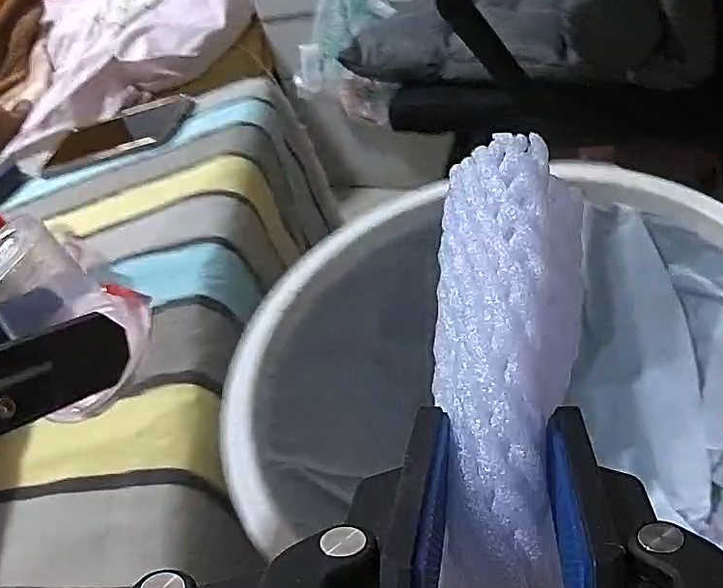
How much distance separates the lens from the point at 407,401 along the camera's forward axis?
1.062ft

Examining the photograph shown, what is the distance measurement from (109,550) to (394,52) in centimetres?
60.6

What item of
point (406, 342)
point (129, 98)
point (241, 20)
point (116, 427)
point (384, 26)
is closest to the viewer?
point (116, 427)

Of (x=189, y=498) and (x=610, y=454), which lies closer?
(x=189, y=498)

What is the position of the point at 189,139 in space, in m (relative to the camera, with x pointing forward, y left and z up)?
(0.461, 0.144, 0.122)

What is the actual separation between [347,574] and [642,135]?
59.1 cm

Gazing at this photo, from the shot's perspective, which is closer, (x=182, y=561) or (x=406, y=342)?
(x=182, y=561)

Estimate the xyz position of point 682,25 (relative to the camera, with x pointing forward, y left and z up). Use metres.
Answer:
(0.469, -0.298, 0.262)

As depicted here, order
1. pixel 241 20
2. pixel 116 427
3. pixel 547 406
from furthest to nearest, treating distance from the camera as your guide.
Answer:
pixel 241 20
pixel 116 427
pixel 547 406

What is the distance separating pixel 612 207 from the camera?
0.277m

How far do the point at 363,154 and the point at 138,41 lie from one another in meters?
0.518

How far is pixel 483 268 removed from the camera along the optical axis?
126 millimetres

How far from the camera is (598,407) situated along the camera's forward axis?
12.69 inches

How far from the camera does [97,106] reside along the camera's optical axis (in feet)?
2.956

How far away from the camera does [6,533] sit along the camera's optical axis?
220 millimetres

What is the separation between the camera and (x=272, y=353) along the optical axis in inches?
10.01

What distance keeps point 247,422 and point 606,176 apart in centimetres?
20.5

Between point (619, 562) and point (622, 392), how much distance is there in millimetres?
272

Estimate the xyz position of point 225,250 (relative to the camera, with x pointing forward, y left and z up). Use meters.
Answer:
(0.332, 0.078, 0.024)

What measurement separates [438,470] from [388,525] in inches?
0.70

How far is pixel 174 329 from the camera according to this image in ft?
0.936

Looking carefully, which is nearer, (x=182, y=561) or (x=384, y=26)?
(x=182, y=561)

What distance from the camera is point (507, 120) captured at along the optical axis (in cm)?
60.9
